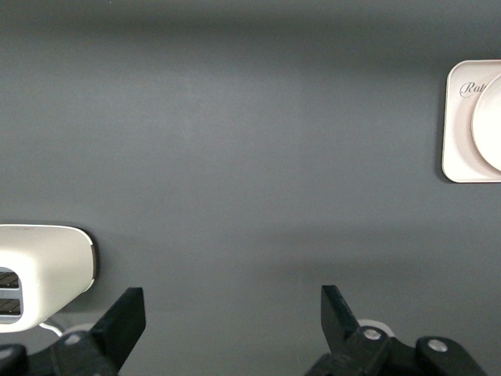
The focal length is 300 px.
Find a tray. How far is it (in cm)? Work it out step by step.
Location: (460, 133)
Edges: (471, 60), (471, 182)
Size in the image = 182 - 60 = 122 px
True size ≈ 22.3 cm
Depth = focal length × true size / size in the image = 300 × 22.3 / 122 = 54.8 cm
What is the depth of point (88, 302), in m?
0.61
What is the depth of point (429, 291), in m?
0.60
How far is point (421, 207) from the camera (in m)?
0.58
